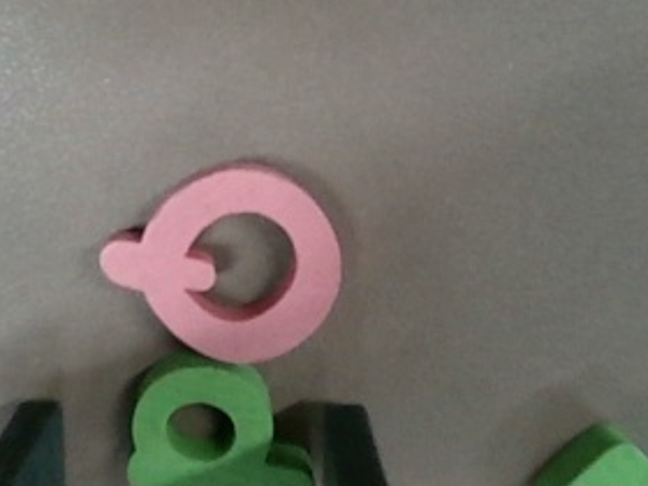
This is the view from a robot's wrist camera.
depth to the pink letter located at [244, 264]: 15.5 cm
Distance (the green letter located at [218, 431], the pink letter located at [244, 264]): 3.1 cm
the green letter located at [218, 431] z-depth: 16.3 cm
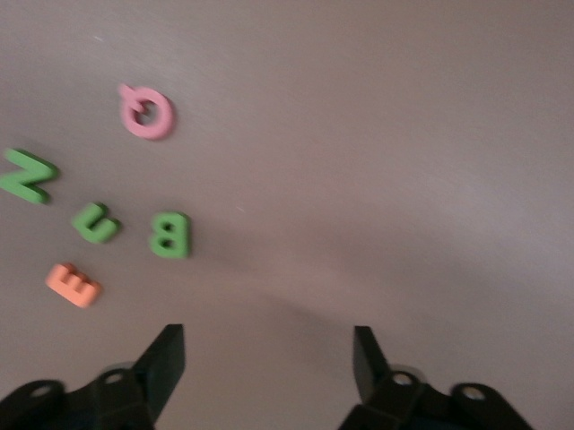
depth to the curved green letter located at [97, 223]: 25.0 cm
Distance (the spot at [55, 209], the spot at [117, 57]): 11.6 cm
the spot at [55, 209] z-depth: 25.0 cm
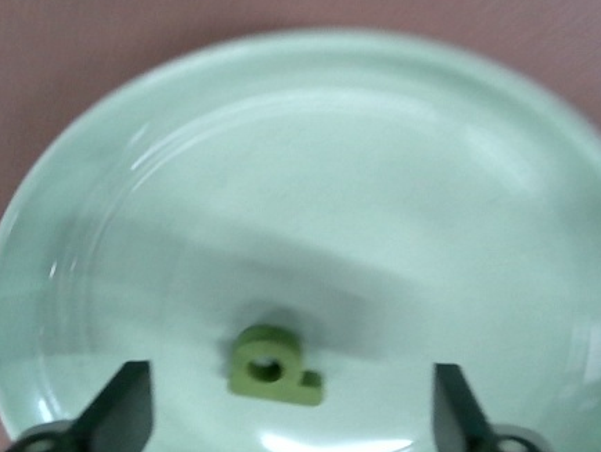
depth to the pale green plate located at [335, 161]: 15.3 cm
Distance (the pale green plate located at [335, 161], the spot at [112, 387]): 8.3 cm
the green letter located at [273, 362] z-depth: 17.9 cm
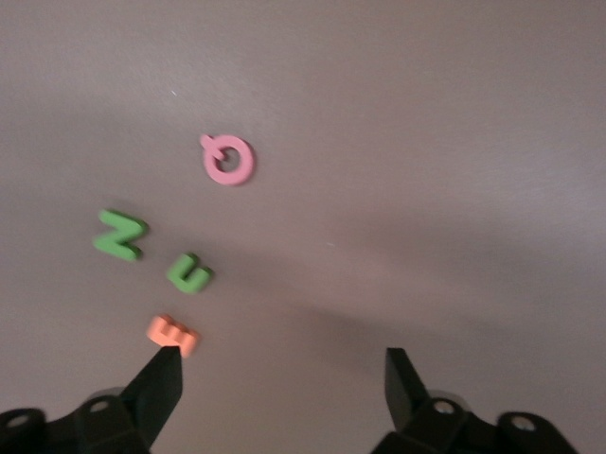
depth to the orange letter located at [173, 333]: 27.0 cm
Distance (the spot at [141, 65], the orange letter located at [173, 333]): 18.9 cm
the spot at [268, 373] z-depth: 27.7 cm
